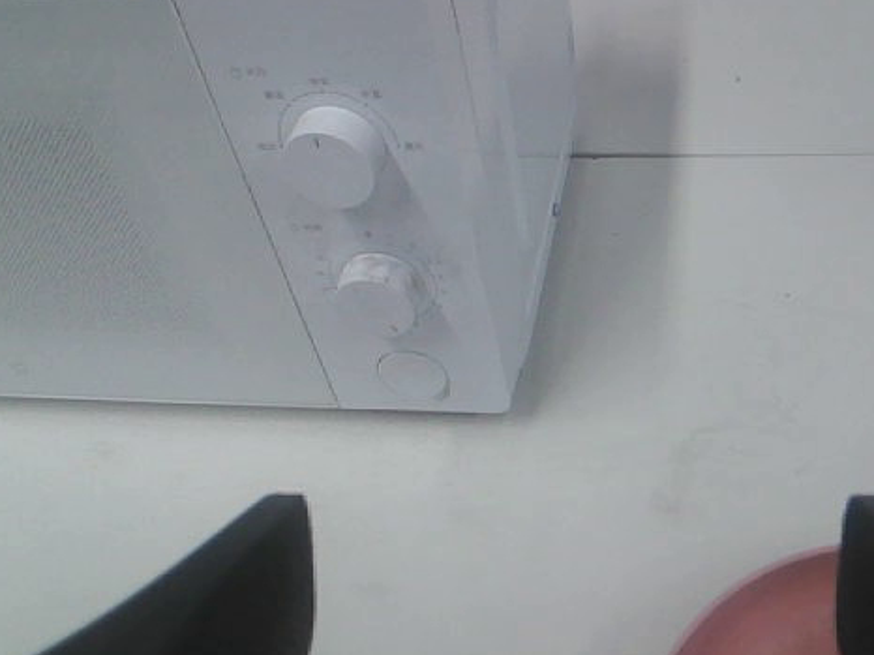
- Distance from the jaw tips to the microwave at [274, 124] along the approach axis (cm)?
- ~27.2 centimetres
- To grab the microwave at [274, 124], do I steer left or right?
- left
